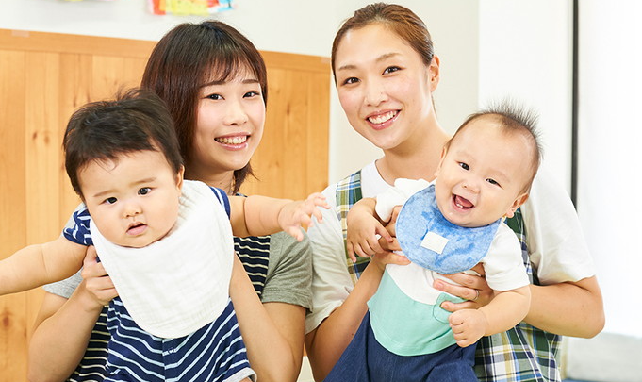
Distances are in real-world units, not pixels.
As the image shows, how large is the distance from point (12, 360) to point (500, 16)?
2660 millimetres

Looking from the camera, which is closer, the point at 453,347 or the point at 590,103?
the point at 453,347

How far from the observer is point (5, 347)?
2995mm

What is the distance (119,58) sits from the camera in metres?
3.23

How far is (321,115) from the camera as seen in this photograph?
157 inches

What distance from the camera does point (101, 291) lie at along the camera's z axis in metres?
1.35

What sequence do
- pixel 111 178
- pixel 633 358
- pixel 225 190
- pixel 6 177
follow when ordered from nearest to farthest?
pixel 111 178, pixel 225 190, pixel 6 177, pixel 633 358

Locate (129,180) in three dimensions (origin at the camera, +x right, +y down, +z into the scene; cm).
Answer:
(-35, -2, 129)

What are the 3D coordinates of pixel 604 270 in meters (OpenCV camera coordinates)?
(1.47, 0.41, 3.70)

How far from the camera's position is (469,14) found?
3237 mm

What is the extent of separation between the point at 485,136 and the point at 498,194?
4.6 inches

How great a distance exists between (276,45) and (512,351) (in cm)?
254

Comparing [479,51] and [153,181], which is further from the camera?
[479,51]

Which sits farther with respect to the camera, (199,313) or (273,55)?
(273,55)

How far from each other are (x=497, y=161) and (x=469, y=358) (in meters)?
0.41

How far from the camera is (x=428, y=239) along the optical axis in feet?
4.62

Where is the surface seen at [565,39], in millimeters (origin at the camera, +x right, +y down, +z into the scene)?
(1284, -798, 3764)

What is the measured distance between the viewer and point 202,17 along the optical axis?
137 inches

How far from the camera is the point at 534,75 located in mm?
3574

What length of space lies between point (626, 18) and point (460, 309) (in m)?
2.83

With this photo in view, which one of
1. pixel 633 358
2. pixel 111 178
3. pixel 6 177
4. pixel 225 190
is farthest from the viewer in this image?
pixel 633 358

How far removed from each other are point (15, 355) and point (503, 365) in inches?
89.4

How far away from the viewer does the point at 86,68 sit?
124 inches
